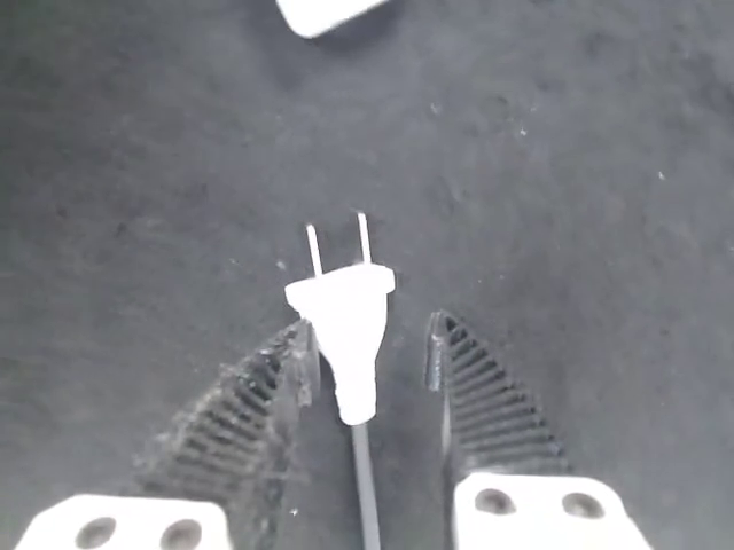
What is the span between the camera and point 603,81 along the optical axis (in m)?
0.13

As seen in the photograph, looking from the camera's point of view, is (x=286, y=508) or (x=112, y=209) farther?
(x=286, y=508)

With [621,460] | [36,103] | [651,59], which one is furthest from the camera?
[621,460]

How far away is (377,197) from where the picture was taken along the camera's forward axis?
0.409ft

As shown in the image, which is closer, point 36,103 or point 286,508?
point 36,103

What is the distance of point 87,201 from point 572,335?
12.6 centimetres

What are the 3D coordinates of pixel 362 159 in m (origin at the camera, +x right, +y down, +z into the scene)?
(0.001, -0.025, 0.122)

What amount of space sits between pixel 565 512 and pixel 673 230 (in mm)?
103

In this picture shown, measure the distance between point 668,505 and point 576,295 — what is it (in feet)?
0.27

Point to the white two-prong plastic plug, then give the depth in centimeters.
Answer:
(345, 307), 11.7 centimeters

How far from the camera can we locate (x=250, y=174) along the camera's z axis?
0.12m

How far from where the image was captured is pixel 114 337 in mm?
117

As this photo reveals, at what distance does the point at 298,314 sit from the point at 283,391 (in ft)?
0.09

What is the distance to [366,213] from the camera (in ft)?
0.41

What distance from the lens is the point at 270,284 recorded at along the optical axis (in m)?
0.12

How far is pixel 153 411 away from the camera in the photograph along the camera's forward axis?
0.12 metres

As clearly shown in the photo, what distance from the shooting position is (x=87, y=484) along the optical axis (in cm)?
12.3

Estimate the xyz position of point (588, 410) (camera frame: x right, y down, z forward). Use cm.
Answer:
(6.6, 4.2, 15.1)
